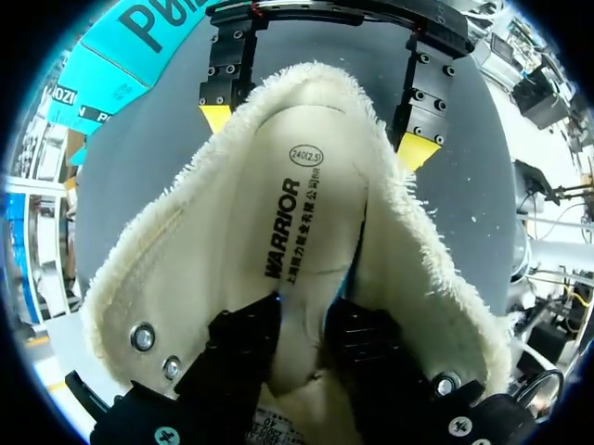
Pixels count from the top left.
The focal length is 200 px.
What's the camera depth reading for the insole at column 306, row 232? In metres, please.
About 0.094 metres.
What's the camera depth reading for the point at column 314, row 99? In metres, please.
About 0.088 metres.
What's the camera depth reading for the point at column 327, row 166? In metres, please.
About 0.092 metres.
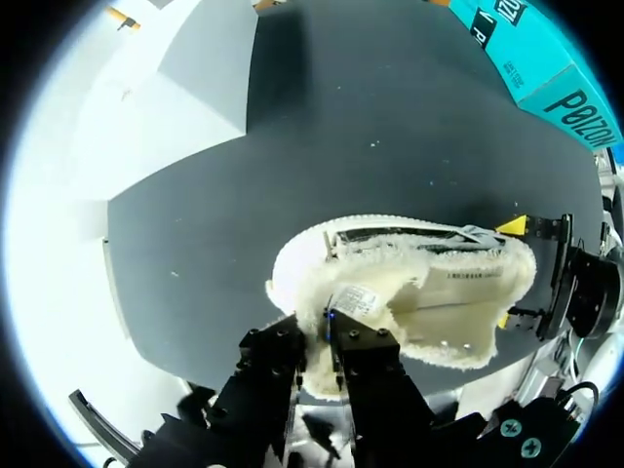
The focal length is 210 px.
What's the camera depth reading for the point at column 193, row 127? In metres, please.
About 0.157 metres.
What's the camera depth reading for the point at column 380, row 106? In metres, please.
About 0.180 metres.
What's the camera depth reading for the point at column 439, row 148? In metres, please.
About 0.174 metres.
